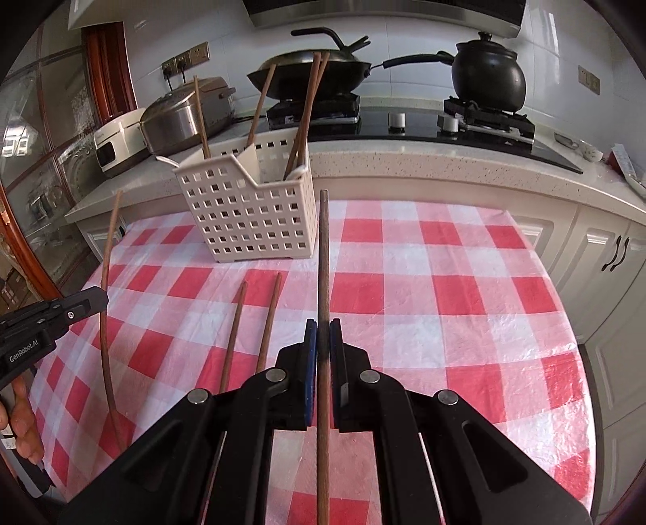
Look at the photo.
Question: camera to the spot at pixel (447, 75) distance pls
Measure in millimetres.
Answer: Estimated at 609 mm.

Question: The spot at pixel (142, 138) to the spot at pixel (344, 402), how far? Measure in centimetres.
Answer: Close to 109.0 cm.

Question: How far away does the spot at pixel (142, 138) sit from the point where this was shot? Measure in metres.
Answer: 0.682 m.

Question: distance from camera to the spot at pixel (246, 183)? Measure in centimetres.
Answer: Approximately 24.2 cm.

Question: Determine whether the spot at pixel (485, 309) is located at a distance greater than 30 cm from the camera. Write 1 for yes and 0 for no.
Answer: 0

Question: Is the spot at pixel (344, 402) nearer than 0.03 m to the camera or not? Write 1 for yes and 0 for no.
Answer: 0

